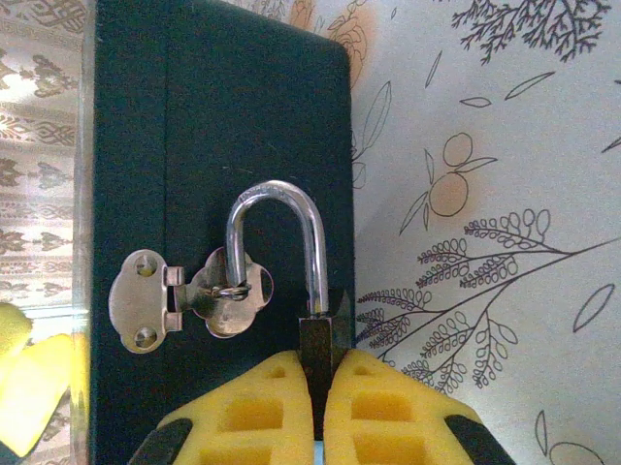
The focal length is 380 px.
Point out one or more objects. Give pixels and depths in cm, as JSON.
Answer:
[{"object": "metal hasp", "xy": [189, 294], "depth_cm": 9.2}, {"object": "padlock", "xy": [312, 257], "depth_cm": 8.6}]

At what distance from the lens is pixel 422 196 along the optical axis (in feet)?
0.330

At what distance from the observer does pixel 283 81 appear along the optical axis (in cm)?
11.0

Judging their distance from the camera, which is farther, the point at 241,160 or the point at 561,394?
the point at 241,160

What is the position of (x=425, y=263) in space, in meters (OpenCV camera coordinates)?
(0.029, 0.008, 0.099)

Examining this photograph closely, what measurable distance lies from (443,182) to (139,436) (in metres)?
0.095

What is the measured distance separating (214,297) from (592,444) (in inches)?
3.24

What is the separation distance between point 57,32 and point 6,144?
0.154 m

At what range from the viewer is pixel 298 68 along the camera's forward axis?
4.46 inches

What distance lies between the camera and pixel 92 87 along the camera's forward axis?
0.087 metres

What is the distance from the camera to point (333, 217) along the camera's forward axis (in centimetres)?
12.0

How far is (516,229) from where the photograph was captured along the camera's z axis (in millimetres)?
80

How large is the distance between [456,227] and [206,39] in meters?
0.080

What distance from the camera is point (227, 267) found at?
95mm

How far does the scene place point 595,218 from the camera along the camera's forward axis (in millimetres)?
68

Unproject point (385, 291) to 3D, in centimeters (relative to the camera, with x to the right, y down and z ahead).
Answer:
(2.1, 1.7, 11.2)

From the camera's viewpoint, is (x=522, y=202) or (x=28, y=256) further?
(x=28, y=256)

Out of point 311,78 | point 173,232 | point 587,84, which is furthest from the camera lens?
point 311,78
